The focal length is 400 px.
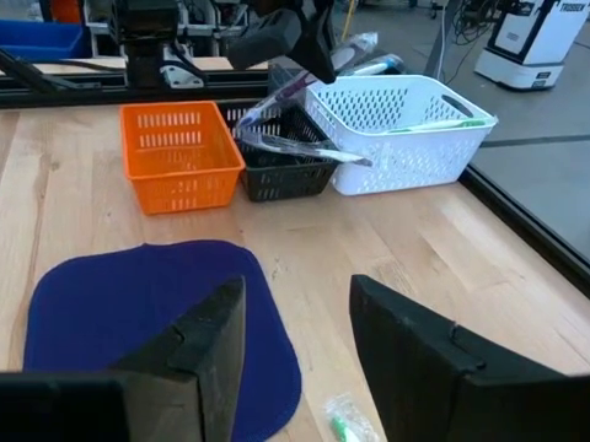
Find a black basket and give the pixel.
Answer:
(285, 166)

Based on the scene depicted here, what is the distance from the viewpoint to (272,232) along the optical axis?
401mm

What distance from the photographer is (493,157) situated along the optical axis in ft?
8.090

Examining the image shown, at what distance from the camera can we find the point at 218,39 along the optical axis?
2059mm

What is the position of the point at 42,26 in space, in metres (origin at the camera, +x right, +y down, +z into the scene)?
(-1.295, -1.001, 1.907)

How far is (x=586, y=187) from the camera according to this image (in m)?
2.353

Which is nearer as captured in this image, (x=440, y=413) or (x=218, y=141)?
(x=440, y=413)

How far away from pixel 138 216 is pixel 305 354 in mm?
214

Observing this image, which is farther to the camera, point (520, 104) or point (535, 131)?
point (520, 104)

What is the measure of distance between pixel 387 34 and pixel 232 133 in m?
3.911

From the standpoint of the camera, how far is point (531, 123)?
9.647 ft

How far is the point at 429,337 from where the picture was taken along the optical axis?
0.233 ft

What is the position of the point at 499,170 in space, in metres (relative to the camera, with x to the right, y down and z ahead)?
(1.149, -0.289, 2.358)

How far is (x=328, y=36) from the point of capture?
0.368m

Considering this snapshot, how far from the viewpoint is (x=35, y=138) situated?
46.3cm

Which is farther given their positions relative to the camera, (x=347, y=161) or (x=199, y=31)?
(x=199, y=31)

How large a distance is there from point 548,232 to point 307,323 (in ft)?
0.953

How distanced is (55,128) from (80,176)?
11.9 cm
